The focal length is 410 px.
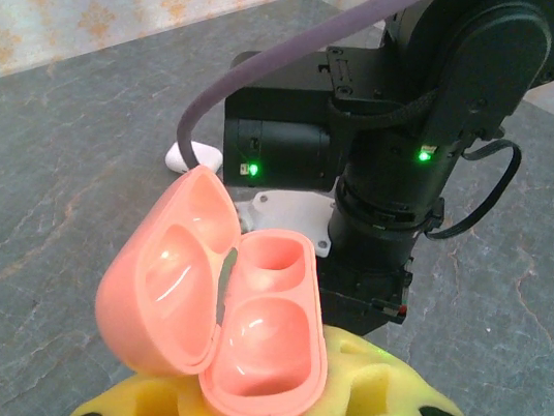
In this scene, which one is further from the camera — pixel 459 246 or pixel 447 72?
pixel 459 246

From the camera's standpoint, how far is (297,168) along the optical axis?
0.20 metres

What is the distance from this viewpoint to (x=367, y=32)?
760mm

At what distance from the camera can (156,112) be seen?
1.699 feet

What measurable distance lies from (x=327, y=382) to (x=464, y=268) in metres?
0.39

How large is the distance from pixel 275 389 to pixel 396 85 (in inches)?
6.34

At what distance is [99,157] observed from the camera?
0.45m

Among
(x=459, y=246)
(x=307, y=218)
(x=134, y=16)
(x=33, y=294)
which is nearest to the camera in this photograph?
(x=307, y=218)

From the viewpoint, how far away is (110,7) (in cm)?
59.6

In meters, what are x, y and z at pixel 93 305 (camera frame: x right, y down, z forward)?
(-0.154, 0.082, 0.331)

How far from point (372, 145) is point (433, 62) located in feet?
0.18

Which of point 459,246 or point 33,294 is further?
point 459,246

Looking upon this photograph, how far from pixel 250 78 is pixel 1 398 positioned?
0.947 ft

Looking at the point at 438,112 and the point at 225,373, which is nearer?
the point at 225,373

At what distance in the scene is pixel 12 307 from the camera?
32.0cm

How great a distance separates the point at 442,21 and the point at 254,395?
0.14 metres

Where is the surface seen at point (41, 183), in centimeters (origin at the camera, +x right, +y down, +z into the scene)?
(-24.6, -2.5, 41.2)

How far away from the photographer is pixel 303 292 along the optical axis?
8.6cm

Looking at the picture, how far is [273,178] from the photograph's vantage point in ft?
0.69

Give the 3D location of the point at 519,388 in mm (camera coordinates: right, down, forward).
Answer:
(197, 147, 337)

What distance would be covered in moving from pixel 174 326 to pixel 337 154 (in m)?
0.15

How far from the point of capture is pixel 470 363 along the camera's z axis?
34.5cm

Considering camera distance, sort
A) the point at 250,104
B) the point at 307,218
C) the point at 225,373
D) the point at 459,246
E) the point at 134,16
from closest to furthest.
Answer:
the point at 225,373, the point at 250,104, the point at 307,218, the point at 459,246, the point at 134,16
